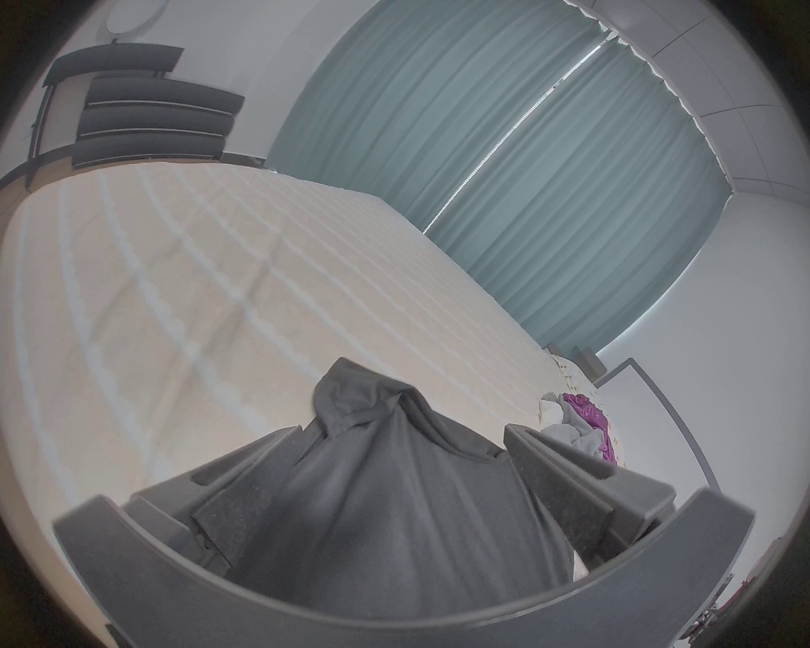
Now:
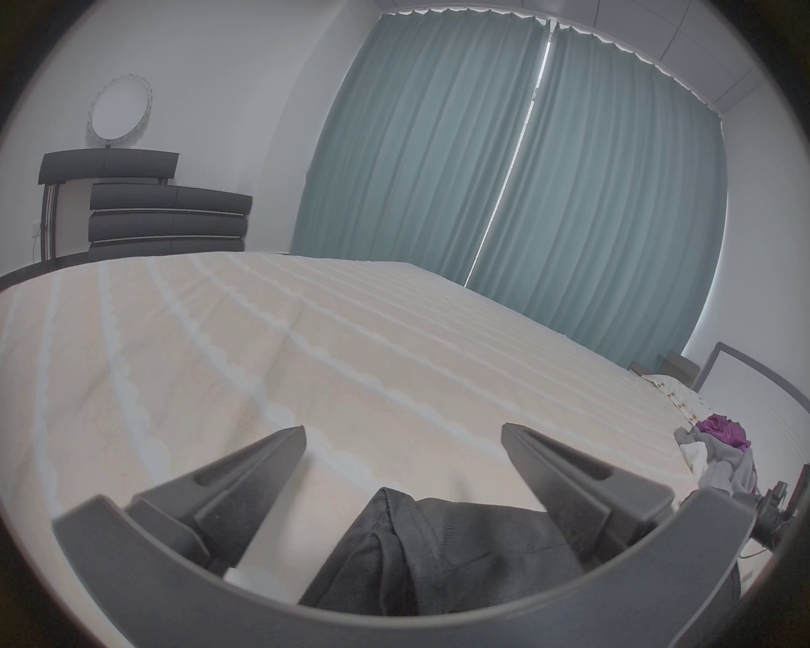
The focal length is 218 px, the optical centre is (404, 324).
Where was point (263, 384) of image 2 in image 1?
[269, 259]
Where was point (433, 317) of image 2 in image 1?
[376, 247]
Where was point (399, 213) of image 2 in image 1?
[386, 147]
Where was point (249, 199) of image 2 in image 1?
[241, 99]
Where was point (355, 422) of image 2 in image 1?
[311, 284]
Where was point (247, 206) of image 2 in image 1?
[236, 106]
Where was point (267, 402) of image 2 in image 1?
[271, 267]
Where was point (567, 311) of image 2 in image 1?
[509, 281]
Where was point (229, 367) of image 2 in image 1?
[250, 248]
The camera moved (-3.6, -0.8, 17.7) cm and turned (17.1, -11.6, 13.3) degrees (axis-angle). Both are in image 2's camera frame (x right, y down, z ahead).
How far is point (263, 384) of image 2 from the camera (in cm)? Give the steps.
Same point in image 1: (269, 259)
Lens distortion: too large to triangulate
Depth ≈ 13.8 cm
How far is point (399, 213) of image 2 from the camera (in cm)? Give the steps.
Same point in image 1: (386, 147)
Lens distortion: too large to triangulate
Depth ≈ 145.3 cm
